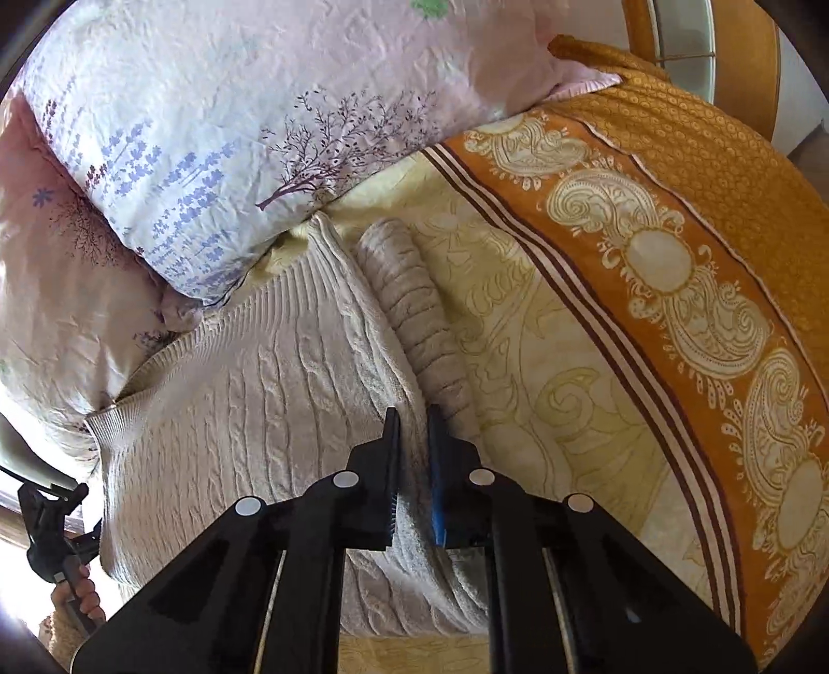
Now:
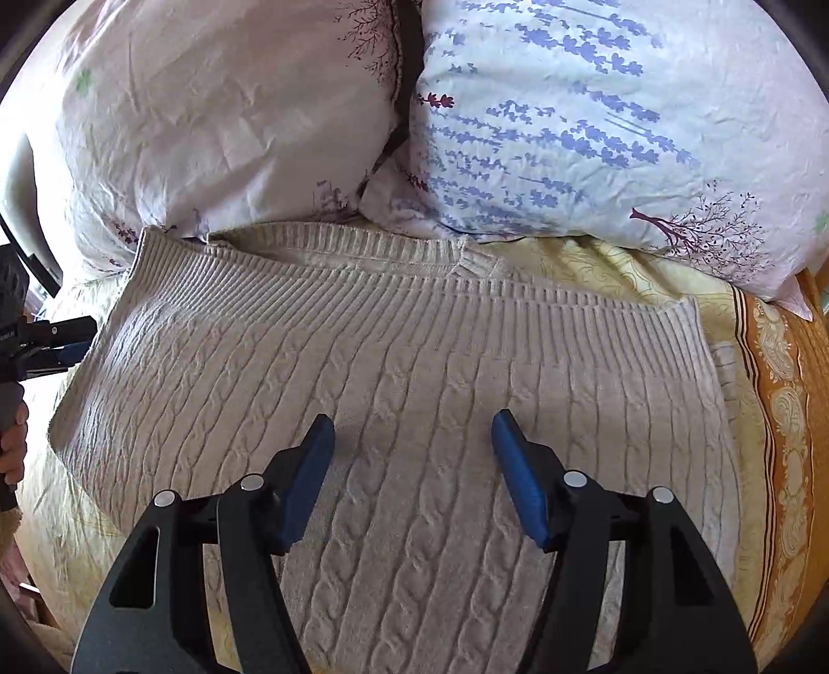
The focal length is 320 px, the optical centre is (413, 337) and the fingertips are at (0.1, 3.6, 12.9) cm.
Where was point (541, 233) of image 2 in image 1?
[247, 265]
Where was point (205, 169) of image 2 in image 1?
[85, 370]
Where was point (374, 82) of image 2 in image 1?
[112, 267]
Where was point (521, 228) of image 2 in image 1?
[233, 274]
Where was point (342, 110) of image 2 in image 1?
[111, 295]
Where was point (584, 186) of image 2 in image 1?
[220, 227]
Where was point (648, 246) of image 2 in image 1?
[303, 206]
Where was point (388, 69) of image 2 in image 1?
[116, 251]
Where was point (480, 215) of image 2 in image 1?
[208, 288]
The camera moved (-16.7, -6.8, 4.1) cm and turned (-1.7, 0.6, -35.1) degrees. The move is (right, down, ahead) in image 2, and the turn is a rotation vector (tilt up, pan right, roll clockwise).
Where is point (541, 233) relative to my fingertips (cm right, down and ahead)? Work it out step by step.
In image 1: (247, 265)
Lens distortion: too large to triangulate
Depth ≈ 19.3 cm
Right of the camera ≈ 8.5 cm
Down from the camera ≈ -7.0 cm
From the fingertips = (right, down, depth) − fingertips = (8.5, -7.0, 19.3) − (0.1, 3.6, 12.9) = (8.4, -10.6, 6.4) cm
Between the fingers? no
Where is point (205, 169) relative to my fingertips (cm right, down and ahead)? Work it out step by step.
In image 1: (85, 370)
Lens distortion: too large to triangulate
Depth ≈ 15.1 cm
Right of the camera ≈ -13.2 cm
Down from the camera ≈ -10.7 cm
From the fingertips = (right, down, depth) − fingertips = (-13.2, -10.7, 15.1) − (0.1, 3.6, 12.9) = (-13.3, -14.3, 2.2) cm
Between the fingers? no
